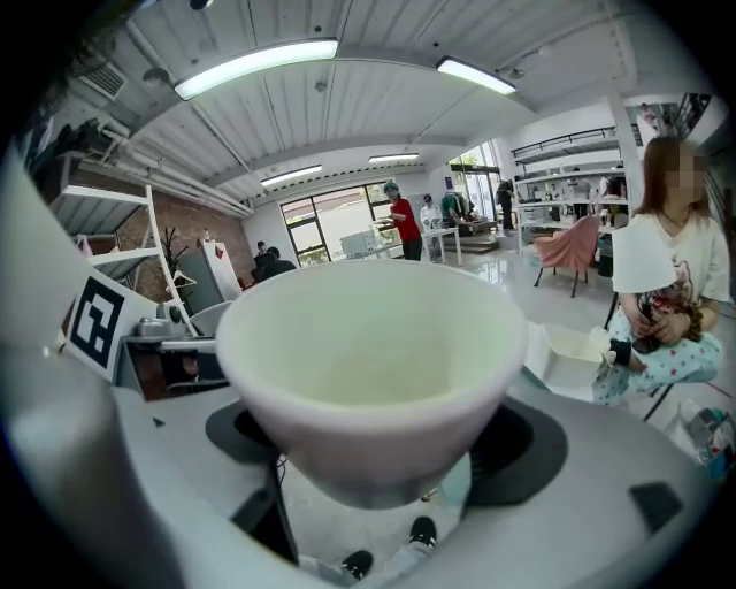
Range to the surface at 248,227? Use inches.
The depth is 159.6 inches.
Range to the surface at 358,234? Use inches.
The depth is 79.9 inches.
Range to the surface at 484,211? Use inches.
The depth is 202.1 inches.
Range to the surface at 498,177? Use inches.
The depth is 184.2 inches.
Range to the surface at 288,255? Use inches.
The depth is 181.1 inches.
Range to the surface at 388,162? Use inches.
The depth is 164.4 inches.
